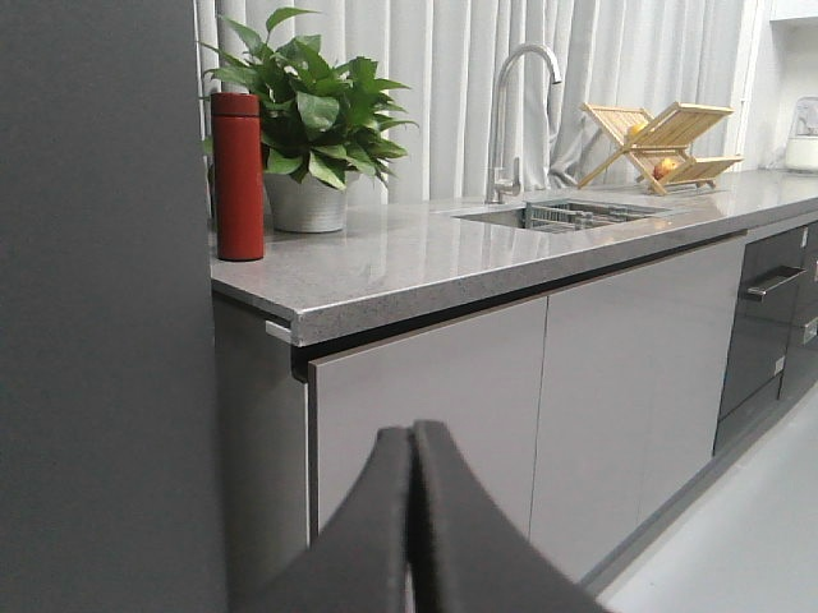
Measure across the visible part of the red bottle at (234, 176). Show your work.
Physical size ≈ 7.1 cm
Opposite edges: (214, 177), (263, 175)
Size in pixels = sqrt((263 - 214)^2 + (177 - 175)^2) = 49 px
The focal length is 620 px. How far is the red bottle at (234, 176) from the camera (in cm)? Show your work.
Distance from the camera = focal length * physical size / size in pixels = 620 * 7.1 / 49 = 89.8 cm
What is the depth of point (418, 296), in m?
0.843
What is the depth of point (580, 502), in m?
1.299
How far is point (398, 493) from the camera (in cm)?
8.7
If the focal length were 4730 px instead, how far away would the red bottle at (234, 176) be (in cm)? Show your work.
Distance from the camera = focal length * physical size / size in pixels = 4730 * 7.1 / 49 = 685.4 cm
